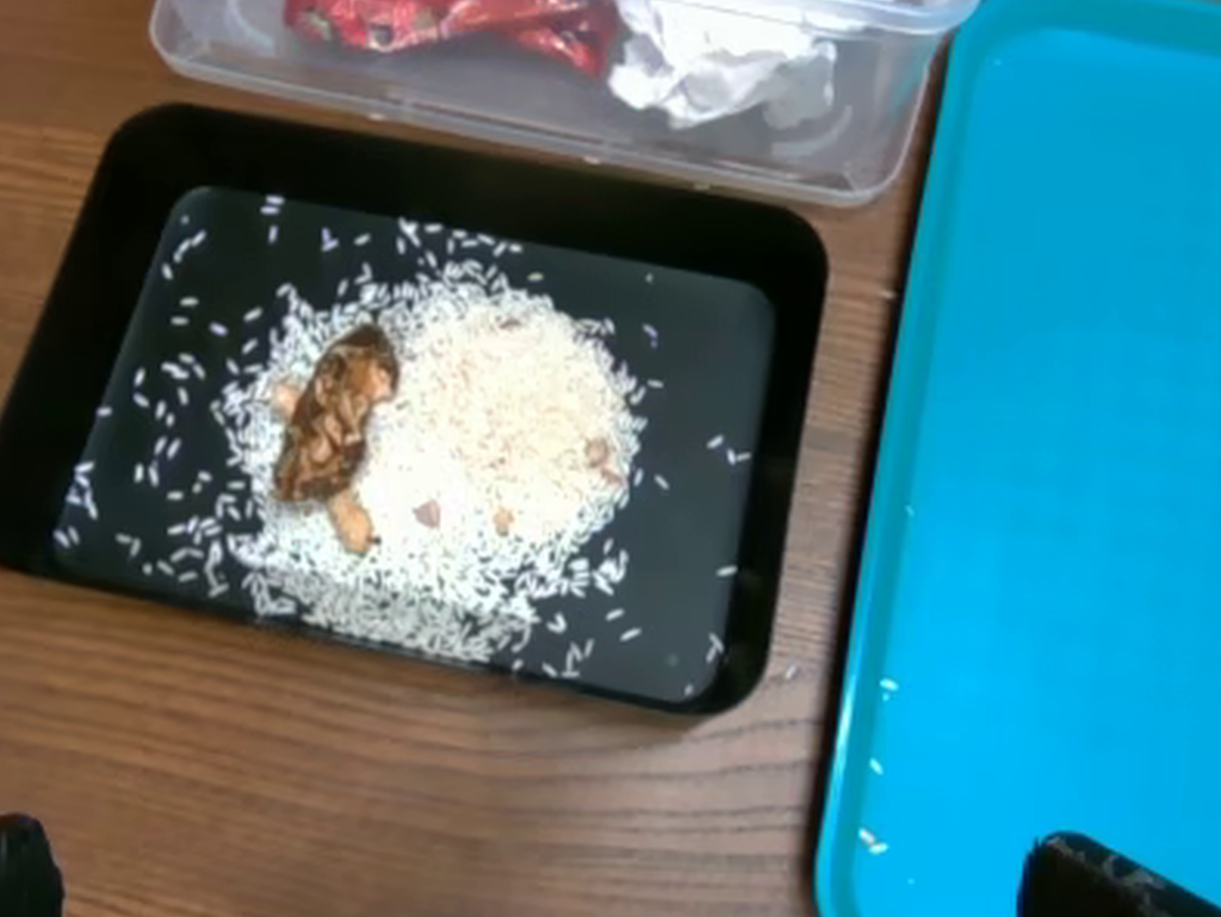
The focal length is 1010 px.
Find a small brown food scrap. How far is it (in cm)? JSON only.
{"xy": [357, 376], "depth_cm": 36.7}
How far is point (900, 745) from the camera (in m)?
0.341
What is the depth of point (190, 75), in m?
0.424
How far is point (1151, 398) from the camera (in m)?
0.373
